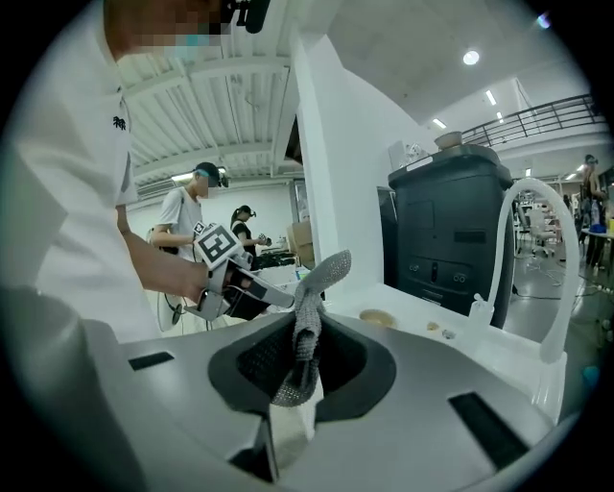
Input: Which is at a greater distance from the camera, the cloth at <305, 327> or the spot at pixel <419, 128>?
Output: The spot at pixel <419, 128>.
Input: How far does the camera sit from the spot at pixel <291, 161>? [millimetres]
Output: 2873 millimetres.
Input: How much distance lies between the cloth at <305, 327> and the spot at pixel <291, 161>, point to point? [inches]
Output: 131.5 inches.
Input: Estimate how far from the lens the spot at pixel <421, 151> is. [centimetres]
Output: 53.2 centimetres.
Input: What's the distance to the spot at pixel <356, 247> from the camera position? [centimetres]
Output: 59.4 centimetres.
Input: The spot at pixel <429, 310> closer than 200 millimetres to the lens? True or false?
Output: False.
